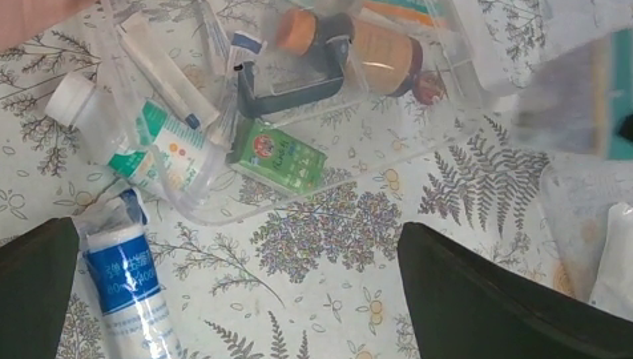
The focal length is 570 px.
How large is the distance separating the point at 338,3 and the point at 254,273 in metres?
0.208

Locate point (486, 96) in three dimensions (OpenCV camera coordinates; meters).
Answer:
(0.132, -0.066, 0.469)

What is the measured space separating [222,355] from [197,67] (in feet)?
0.605

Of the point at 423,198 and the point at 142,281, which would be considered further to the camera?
the point at 423,198

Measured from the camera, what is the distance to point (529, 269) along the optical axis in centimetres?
48.8

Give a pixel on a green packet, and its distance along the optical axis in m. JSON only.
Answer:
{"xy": [279, 158], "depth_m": 0.368}

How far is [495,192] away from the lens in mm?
483

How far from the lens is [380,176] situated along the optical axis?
430 millimetres

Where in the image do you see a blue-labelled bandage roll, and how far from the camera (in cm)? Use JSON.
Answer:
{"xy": [128, 291], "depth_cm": 29.4}

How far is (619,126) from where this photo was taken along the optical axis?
34.5 cm

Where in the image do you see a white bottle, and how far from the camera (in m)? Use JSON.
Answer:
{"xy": [148, 133], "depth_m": 0.300}

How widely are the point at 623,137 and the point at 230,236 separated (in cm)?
23.6

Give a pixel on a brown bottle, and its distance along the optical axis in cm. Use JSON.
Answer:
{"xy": [373, 53], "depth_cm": 38.7}

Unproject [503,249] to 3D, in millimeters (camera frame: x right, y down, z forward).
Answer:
(146, 55, 477)

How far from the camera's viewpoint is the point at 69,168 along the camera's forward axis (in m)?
0.319

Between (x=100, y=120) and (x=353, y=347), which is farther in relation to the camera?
(x=353, y=347)

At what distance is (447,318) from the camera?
0.391 feet

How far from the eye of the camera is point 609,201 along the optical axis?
0.552 meters

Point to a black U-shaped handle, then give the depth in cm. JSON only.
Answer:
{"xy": [286, 87], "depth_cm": 36.5}

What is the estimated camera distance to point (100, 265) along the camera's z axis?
291 mm

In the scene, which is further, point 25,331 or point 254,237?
point 254,237

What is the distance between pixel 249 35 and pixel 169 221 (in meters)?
0.136
